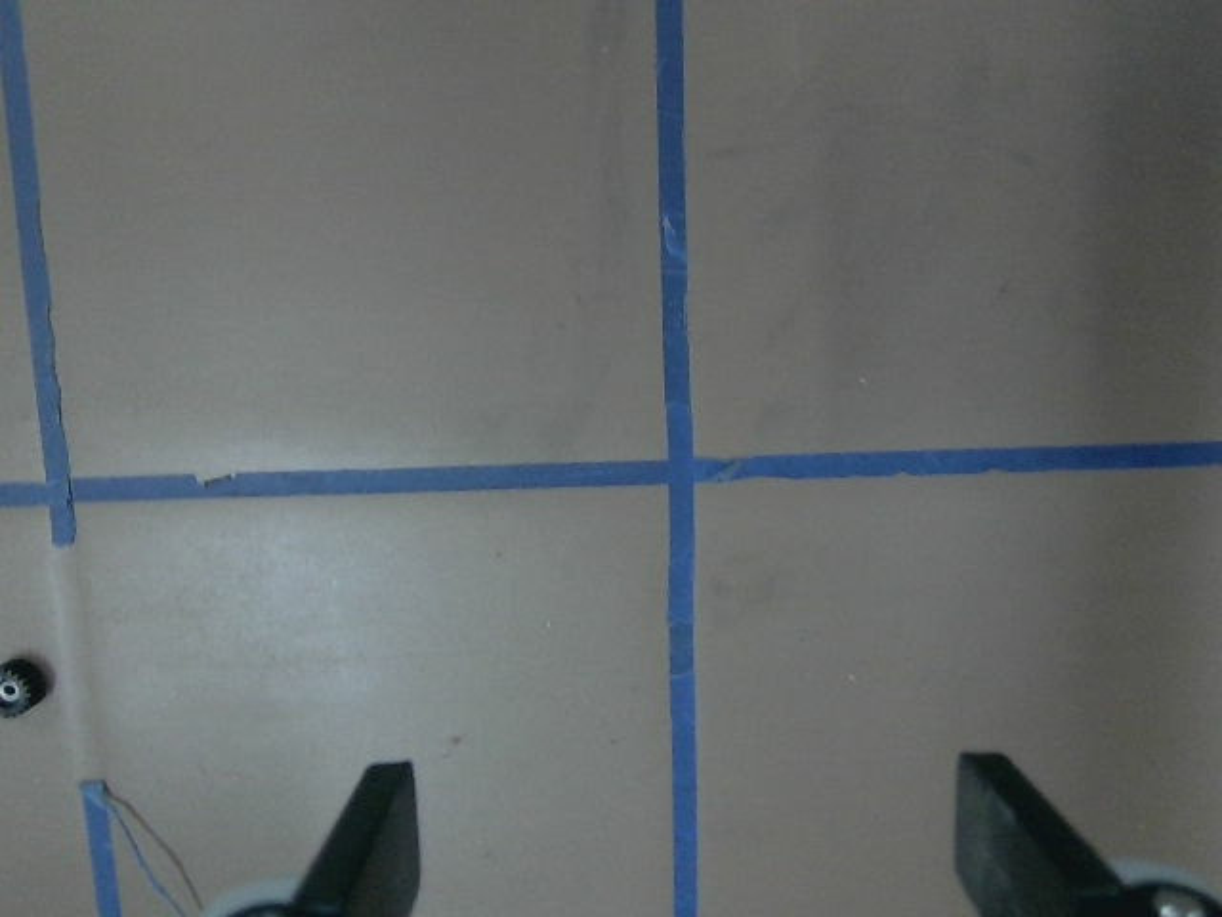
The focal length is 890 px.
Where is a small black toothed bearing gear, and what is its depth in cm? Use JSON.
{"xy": [23, 682], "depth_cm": 35.9}
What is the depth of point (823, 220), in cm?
33.6
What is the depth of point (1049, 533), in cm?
35.3
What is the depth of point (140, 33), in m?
0.33
